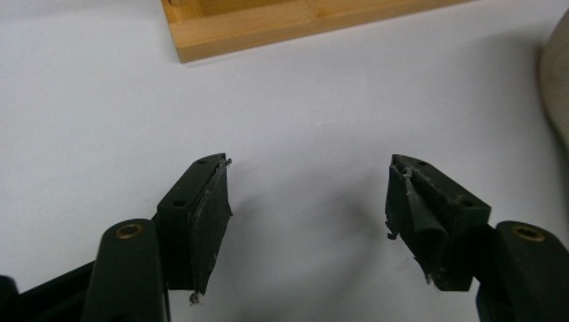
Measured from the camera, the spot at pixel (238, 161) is 4.8 inches away.
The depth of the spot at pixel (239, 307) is 3.8 inches.
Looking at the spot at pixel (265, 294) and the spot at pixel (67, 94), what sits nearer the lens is the spot at pixel (265, 294).
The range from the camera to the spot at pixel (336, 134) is 5.2 inches.
